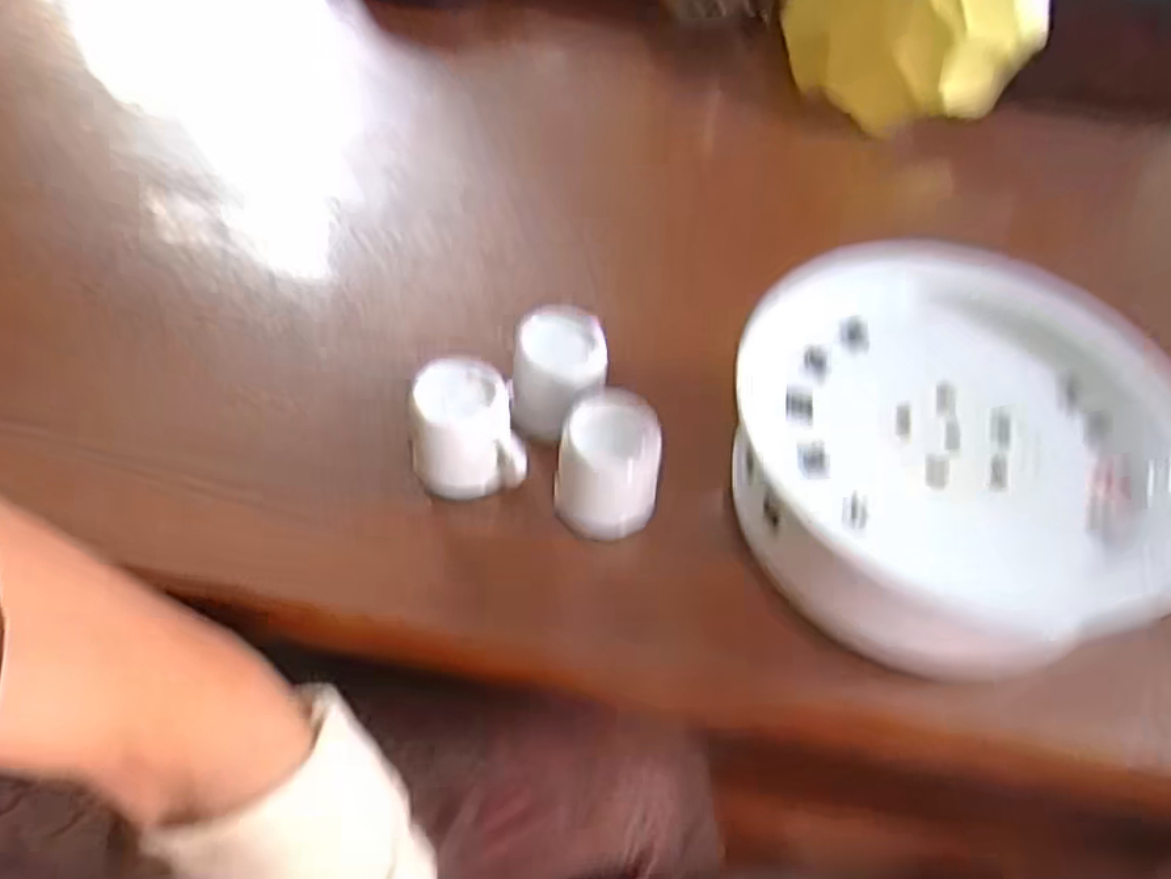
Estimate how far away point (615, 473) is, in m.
0.408
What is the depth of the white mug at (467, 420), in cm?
43.4
